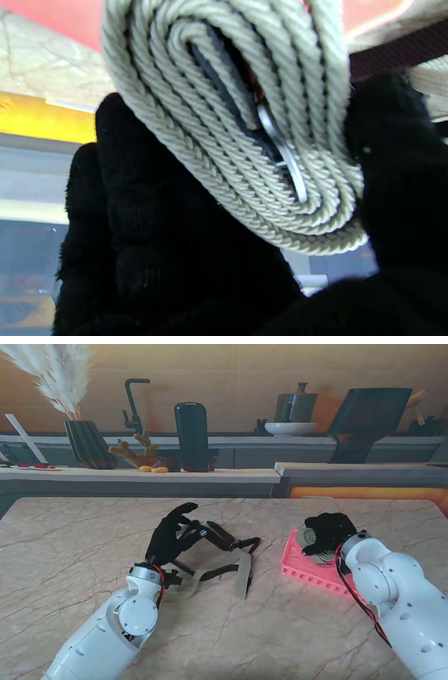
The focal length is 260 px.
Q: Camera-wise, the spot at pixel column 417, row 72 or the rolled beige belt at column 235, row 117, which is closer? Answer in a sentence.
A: Of the spot at pixel column 417, row 72 and the rolled beige belt at column 235, row 117, the shallower in depth is the rolled beige belt at column 235, row 117.
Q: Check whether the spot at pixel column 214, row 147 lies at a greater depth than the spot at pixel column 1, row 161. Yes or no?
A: No
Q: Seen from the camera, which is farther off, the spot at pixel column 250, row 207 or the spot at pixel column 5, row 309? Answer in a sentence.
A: Seen from the camera, of the spot at pixel column 250, row 207 and the spot at pixel column 5, row 309 the further one is the spot at pixel column 5, row 309.
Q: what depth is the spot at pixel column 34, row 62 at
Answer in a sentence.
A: In camera coordinates, the spot at pixel column 34, row 62 has a depth of 10.3 in.
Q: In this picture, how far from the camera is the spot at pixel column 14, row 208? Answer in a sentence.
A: From the viewpoint of this photo, the spot at pixel column 14, row 208 is 11.6 in away.
